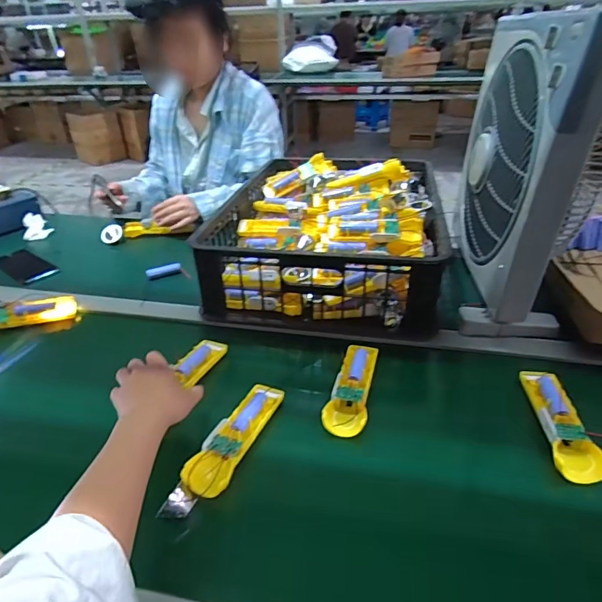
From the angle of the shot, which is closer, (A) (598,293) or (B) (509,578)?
(B) (509,578)

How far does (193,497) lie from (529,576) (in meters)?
0.51

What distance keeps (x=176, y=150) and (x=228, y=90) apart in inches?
8.56

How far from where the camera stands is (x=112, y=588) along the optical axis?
266 mm

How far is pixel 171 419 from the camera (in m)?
0.46

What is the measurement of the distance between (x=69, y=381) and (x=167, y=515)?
396mm

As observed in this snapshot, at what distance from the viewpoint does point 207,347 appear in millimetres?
646

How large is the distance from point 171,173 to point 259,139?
0.28 metres

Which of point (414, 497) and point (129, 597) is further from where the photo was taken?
point (414, 497)

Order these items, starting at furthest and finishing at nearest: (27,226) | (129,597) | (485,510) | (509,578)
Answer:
(27,226), (485,510), (509,578), (129,597)

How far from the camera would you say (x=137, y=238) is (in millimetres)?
1032

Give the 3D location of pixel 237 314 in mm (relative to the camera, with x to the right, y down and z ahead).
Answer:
(-107, 22, 729)

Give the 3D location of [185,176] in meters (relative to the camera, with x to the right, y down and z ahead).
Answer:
(-0.316, -0.340, 1.204)

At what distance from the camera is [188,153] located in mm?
1186

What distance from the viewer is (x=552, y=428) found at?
0.49 m

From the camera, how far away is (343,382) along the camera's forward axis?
0.58 metres

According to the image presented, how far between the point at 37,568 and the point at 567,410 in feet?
1.79

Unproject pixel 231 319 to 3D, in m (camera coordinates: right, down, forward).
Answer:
(-0.118, 0.032, 0.733)

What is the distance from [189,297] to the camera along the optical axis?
0.88 meters

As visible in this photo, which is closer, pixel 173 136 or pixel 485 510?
pixel 485 510

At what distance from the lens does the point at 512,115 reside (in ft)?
2.02

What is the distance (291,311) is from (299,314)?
1.4 centimetres

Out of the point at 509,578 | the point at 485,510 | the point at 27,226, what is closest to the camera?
the point at 509,578
